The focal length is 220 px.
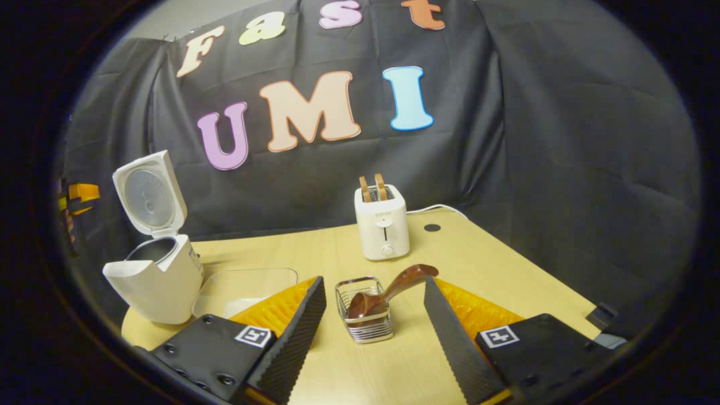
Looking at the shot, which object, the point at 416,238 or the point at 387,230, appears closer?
the point at 387,230

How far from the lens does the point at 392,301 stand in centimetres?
38.5

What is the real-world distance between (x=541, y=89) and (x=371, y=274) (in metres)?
0.963

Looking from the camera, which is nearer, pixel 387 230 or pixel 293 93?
pixel 387 230

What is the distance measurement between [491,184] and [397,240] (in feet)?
1.906

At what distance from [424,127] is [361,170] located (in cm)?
31.6

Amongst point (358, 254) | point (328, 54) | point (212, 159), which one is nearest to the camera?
point (358, 254)

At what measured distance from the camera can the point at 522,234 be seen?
745mm

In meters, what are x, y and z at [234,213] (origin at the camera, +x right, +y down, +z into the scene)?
(-0.567, 0.059, 0.846)

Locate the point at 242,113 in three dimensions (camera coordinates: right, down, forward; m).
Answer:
(-0.497, -0.406, 0.718)

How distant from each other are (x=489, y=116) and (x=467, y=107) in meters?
0.111

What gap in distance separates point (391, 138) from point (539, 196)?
66.6 cm

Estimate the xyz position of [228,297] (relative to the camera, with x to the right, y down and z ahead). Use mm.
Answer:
(-346, 278, 429)

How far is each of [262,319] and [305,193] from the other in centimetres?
78.2

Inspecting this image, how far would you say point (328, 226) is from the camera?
2.918 ft

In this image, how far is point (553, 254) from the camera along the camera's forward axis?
1.922 ft

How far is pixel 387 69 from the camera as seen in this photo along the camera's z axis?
0.701 m

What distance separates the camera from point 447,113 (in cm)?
73.1

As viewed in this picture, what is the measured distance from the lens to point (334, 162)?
81.3 cm

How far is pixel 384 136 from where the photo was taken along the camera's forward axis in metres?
0.783

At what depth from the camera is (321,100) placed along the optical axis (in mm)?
735

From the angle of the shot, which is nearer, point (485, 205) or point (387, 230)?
point (387, 230)

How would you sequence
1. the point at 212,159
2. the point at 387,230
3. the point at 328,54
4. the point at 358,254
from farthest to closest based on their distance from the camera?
1. the point at 212,159
2. the point at 328,54
3. the point at 358,254
4. the point at 387,230
